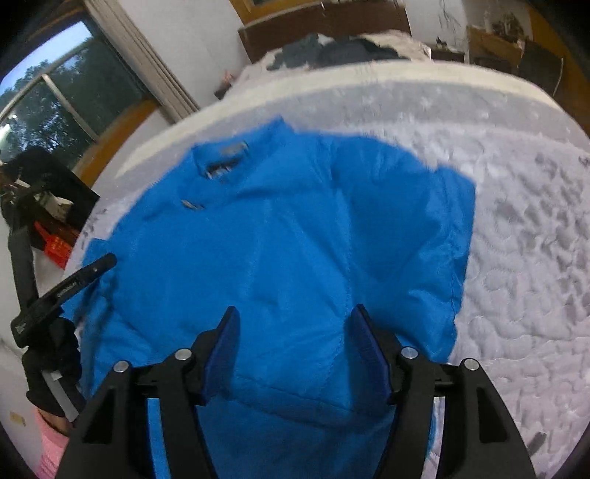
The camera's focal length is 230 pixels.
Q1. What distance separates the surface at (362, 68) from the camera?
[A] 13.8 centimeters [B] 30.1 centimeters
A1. B

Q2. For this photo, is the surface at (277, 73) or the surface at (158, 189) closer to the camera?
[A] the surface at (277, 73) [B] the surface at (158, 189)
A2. B

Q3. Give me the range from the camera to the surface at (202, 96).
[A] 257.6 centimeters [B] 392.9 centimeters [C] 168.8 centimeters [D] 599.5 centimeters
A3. C

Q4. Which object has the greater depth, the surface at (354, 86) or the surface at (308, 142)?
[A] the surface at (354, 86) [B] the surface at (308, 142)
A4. A

